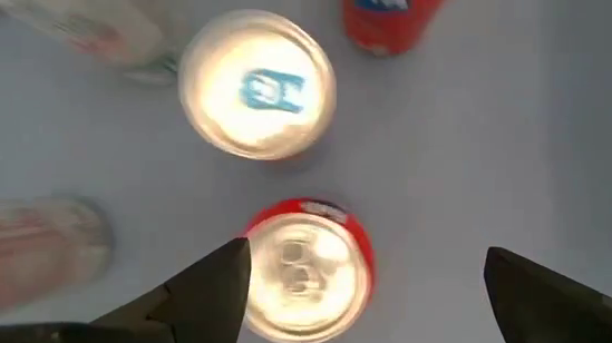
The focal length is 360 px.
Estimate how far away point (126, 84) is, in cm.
26.7
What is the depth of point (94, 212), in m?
0.27
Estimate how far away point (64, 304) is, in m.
0.28
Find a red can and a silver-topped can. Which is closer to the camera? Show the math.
Red can: pixel (385, 22), depth ≈ 21.3 cm
Silver-topped can: pixel (255, 76), depth ≈ 13.5 cm
Compare the depths: 13.5 < 21.3
Closer: silver-topped can
